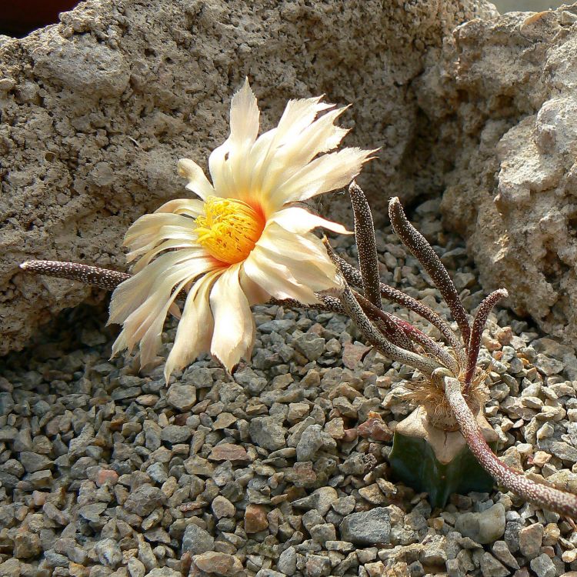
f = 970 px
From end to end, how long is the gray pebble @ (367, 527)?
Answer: 10 millimeters
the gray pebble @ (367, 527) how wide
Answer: 7 millimeters
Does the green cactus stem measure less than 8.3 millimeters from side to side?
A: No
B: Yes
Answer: A
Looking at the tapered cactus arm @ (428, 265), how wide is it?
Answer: 3 millimeters
